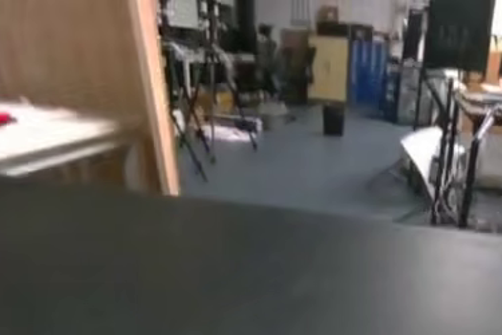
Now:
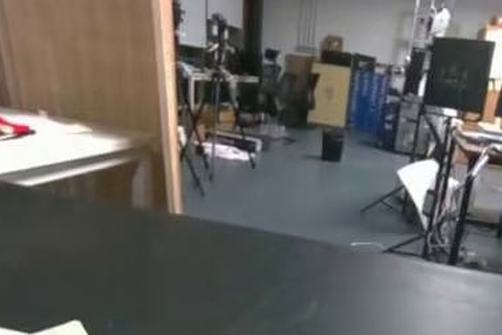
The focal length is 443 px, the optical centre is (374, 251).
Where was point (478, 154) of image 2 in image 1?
[483, 117]
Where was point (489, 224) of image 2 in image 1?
[497, 189]
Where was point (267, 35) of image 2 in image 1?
[260, 10]
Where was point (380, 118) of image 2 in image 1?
[382, 89]
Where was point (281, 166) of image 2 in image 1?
[284, 145]
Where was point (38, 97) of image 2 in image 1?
[22, 86]
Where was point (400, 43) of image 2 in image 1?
[398, 9]
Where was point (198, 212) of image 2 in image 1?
[198, 194]
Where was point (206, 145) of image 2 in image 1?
[206, 128]
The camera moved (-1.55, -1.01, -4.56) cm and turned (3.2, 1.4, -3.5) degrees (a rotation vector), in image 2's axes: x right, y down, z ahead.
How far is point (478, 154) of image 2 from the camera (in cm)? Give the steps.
Match in image 1: (483, 117)
Lens distortion: small
Without the rotation = (483, 117) rotated by (-3.2, -1.4, 3.5) degrees = (477, 151)
Disparity in y = 151 - 154 = -3 px, too small to triangulate
Estimated depth ~ 217.0 cm
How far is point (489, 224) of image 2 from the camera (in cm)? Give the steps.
Match in image 1: (497, 189)
Lens distortion: small
Without the rotation = (497, 189) rotated by (-3.2, -1.4, 3.5) degrees = (488, 222)
Disparity in y = 222 - 224 = -2 px, too small to triangulate
Estimated depth ~ 364.4 cm
